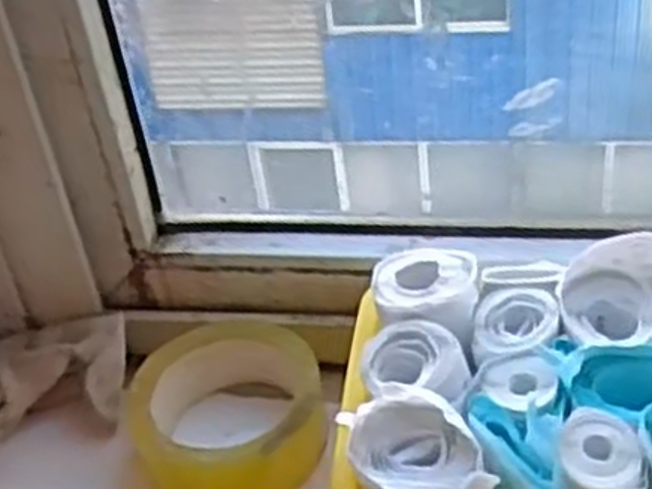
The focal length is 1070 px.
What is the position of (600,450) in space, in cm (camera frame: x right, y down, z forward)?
(12.7, 9.5, 50.3)

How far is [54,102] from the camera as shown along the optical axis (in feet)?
1.89

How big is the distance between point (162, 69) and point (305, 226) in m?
0.13

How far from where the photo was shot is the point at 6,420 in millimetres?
637

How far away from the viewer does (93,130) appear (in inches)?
23.35

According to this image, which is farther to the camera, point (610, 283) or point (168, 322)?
point (168, 322)

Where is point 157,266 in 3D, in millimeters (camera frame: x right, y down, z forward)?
(-103, 13, 657)

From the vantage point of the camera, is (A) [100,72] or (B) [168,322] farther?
(B) [168,322]

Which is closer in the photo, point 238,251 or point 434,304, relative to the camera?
point 434,304

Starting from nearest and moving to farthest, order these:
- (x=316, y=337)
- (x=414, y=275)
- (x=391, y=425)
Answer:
1. (x=391, y=425)
2. (x=414, y=275)
3. (x=316, y=337)

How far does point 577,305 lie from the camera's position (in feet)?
1.86

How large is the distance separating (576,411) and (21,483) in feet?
1.04

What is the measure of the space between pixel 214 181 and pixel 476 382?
0.665 ft

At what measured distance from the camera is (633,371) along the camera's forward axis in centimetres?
53.2

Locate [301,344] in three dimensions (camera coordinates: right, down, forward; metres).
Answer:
(-0.014, 0.057, 0.624)

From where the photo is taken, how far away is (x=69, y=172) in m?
0.61

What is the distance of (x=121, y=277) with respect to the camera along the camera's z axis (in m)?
0.66

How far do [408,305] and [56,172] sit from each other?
8.48 inches

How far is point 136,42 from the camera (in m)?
0.57

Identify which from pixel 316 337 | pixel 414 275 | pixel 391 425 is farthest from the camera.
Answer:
pixel 316 337

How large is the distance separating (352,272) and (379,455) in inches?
5.70

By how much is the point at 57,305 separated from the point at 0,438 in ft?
0.29

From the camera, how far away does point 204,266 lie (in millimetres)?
651
